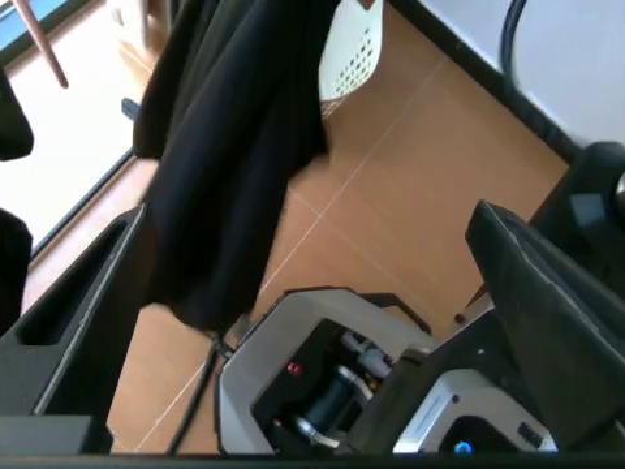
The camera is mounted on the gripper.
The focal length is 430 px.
How far is the point at (475, 166) located from the point at (46, 183), in centimetres? A rough figure will do.
Answer:
142 cm
Depth reading at the point at (544, 29), in centimetres? A rough figure will do.
Answer:
137 cm
From the point at (311, 427), how far is the point at (544, 29), in centimetres? A rough figure will do.
Answer:
136 cm
Check if the point at (475, 166) is closer to camera than the point at (219, 357). (Y/N)
Answer:
N
Identify whichever of the point at (46, 183) and the point at (482, 341) lies farther from the camera.
Answer:
the point at (46, 183)
